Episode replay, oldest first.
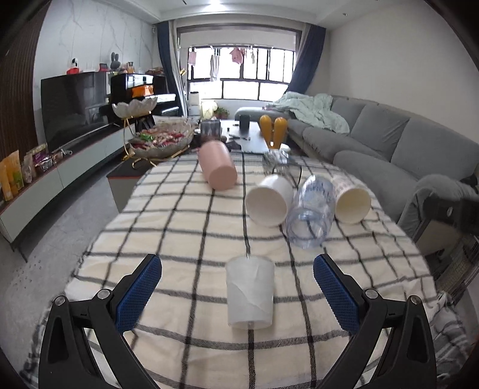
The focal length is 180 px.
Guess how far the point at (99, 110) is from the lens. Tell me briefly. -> Roughly 1556 mm.
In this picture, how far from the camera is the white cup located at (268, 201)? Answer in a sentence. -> The white cup located at (268, 201) sits about 263 mm away.
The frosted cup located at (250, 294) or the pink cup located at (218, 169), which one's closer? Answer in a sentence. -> The closer one is the frosted cup.
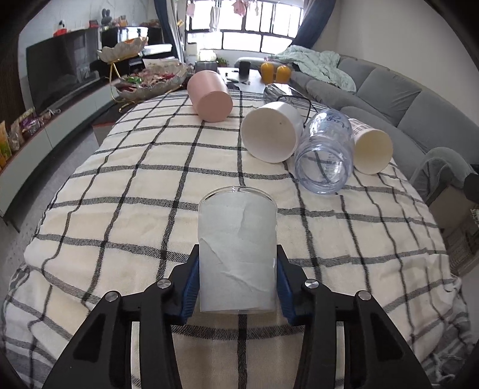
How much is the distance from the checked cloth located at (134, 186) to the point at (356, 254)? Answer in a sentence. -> They're about 230 mm apart.
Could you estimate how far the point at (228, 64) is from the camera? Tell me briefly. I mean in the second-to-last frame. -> About 3471 mm.
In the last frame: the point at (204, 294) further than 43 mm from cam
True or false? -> true
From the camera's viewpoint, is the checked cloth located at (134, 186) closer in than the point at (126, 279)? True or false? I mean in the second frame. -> false
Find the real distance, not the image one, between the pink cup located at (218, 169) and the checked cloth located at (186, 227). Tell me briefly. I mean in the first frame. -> Around 126 mm, point to point.
